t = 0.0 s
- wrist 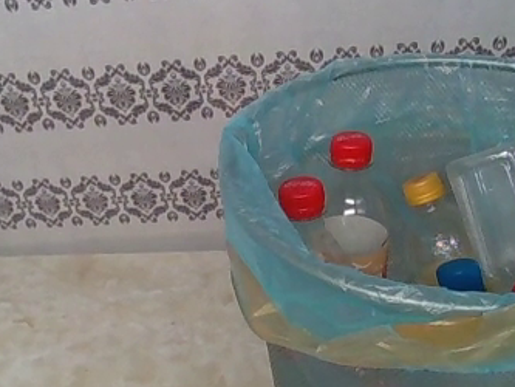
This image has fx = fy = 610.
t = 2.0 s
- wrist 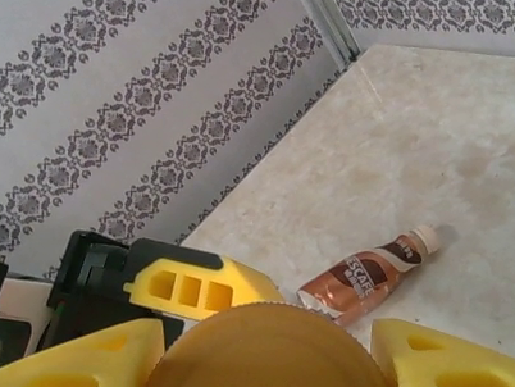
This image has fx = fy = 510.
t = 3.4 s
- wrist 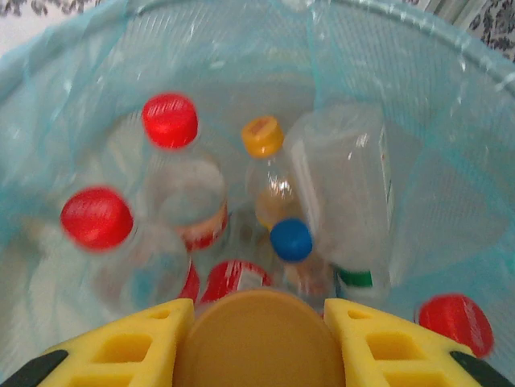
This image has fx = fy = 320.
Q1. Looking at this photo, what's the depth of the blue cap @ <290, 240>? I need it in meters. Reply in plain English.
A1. The picture puts the blue cap @ <290, 240> at a depth of 0.226 m.

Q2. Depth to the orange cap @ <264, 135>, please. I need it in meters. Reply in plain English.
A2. Relative to the camera, the orange cap @ <264, 135> sits at a depth of 0.235 m.

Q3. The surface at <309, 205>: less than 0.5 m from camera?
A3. Yes.

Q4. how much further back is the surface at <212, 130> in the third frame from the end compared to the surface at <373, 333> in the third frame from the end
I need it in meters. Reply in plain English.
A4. With the surface at <373, 333> in the third frame from the end set to zero depth, the surface at <212, 130> in the third frame from the end sits at 0.405 m.

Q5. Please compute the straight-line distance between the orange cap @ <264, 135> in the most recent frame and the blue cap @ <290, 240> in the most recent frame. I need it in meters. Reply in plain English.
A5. A string stretched from the orange cap @ <264, 135> in the most recent frame to the blue cap @ <290, 240> in the most recent frame would measure 0.079 m.

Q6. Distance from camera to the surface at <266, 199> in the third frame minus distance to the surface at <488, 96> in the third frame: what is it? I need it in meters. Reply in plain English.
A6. The range offset of the surface at <266, 199> in the third frame beyond the surface at <488, 96> in the third frame is 0.076 m.

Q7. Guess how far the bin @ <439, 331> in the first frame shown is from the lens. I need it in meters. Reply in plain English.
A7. The camera is separated from the bin @ <439, 331> in the first frame shown by 0.251 m.

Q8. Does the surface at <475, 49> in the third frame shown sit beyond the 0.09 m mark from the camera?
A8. Yes.

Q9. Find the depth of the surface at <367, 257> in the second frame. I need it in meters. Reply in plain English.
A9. From where the picture was taken, the surface at <367, 257> in the second frame is about 0.547 m away.

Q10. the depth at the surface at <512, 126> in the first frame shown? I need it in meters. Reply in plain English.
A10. The distance from the camera to the surface at <512, 126> in the first frame shown comes out to 0.451 m.

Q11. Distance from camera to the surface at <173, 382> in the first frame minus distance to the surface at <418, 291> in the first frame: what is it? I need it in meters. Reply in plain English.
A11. The depth of the surface at <173, 382> in the first frame minus the depth of the surface at <418, 291> in the first frame comes out to 0.320 m.

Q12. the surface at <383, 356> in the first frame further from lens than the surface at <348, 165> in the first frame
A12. No.

